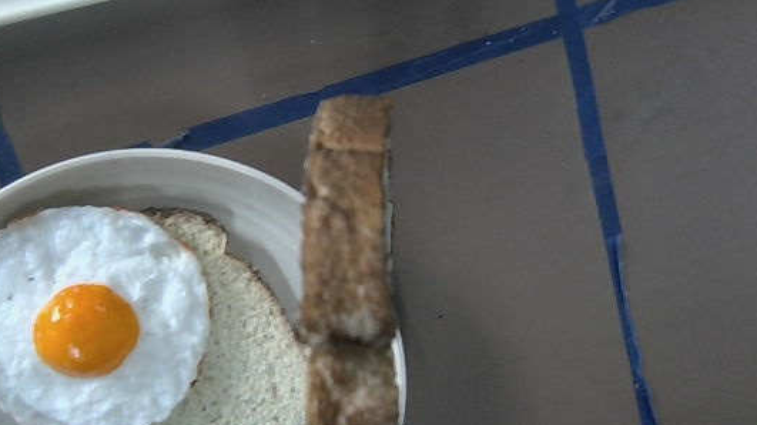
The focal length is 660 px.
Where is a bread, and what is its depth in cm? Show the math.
Location: (349, 324)
Edge pixels: (301, 340), (394, 337)
Apparent size = sqrt((394 - 301)^2 + (340 - 337)^2) = 93 px
Actual size: about 1.6 cm
Depth = focal length * actual size / apparent size = 660 * 1.6 / 93 = 11.4 cm
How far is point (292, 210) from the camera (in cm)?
25.7
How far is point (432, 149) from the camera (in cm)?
28.8
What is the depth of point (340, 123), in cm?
12.4
